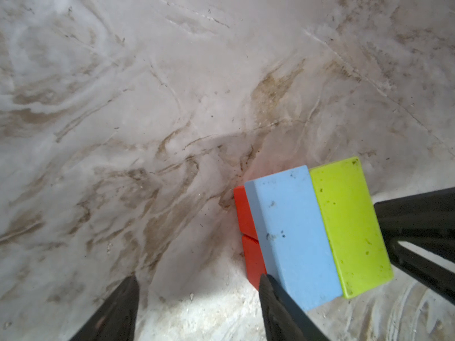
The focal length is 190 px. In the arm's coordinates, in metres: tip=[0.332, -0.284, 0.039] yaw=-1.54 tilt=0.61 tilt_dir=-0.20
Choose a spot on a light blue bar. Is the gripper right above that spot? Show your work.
Light blue bar: at (294, 233)
Where the gripper would land: (190, 269)
Error right in the picture ≈ 0.044 m
Error up in the picture ≈ 0.026 m
Picture right, in the arm's axes = (cos(yaw), sin(yaw)) = (cos(-1.54), sin(-1.54)) = (0.031, -1.000)
Picture up, in the arm's axes = (-sin(yaw), cos(yaw)) = (1.000, 0.031)
Move = error right * picture right + error up * picture up = 0.044 * (0.031, -1.000) + 0.026 * (1.000, 0.031) = (0.027, -0.043) m
Target = tip + move = (0.332, -0.284) + (0.027, -0.043) = (0.359, -0.327) m
Length of the move = sqrt(0.027^2 + (-0.043)^2) = 0.051 m
Lined up (within 0.02 m)? 0.051 >= 0.02, so no
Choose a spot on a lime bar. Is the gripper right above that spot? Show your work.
Lime bar: at (350, 224)
Where the gripper would land: (190, 269)
Error right in the picture ≈ 0.075 m
Error up in the picture ≈ 0.030 m
Picture right, in the arm's axes = (cos(yaw), sin(yaw)) = (cos(-1.54), sin(-1.54)) = (0.031, -1.000)
Picture up, in the arm's axes = (-sin(yaw), cos(yaw)) = (1.000, 0.031)
Move = error right * picture right + error up * picture up = 0.075 * (0.031, -1.000) + 0.030 * (1.000, 0.031) = (0.032, -0.074) m
Target = tip + move = (0.332, -0.284) + (0.032, -0.074) = (0.364, -0.358) m
Length of the move = sqrt(0.032^2 + (-0.074)^2) = 0.081 m
Lined up (within 0.02 m)? 0.081 >= 0.02, so no
